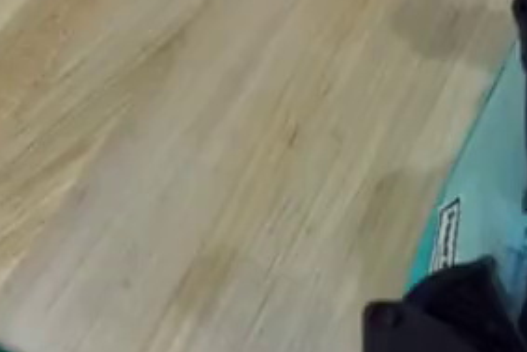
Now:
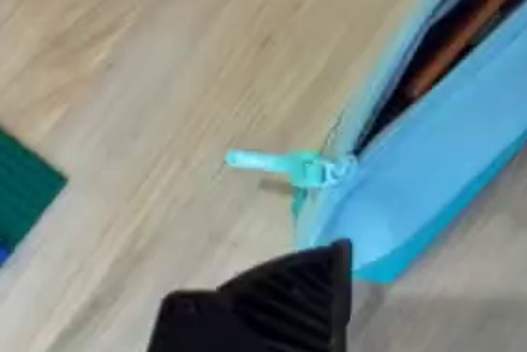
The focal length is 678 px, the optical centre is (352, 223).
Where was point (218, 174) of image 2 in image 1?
[257, 319]
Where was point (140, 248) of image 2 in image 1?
out of view
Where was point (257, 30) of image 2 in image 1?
[280, 124]
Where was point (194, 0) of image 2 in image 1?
[188, 101]
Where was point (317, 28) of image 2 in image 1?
[359, 111]
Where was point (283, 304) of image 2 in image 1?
on the gripper
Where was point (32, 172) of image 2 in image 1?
out of view
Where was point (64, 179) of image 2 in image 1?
out of view
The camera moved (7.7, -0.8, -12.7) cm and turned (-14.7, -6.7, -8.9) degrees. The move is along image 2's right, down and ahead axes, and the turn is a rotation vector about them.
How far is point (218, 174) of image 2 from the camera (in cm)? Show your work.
In image 1: (257, 319)
Lens distortion: small
Corrected for the turn = (257, 319) rotated by (14.7, 6.7, 8.9) degrees = (337, 135)
Parallax in x = 337 − 218 = 119 px
Pixels from centre = 337 − 352 = -15 px
Depth = (focal length × move right − pixels from centre × move ahead) / parallax = (678 × 7.7 − (-15) × (-12.7)) / 119 = (5220.6 − 190.5) / 119 = 5030.1 / 119 = 42.3 cm
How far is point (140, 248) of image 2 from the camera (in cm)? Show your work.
In image 1: out of view, so can't triangulate
Depth by eye ≈ 41.2 cm
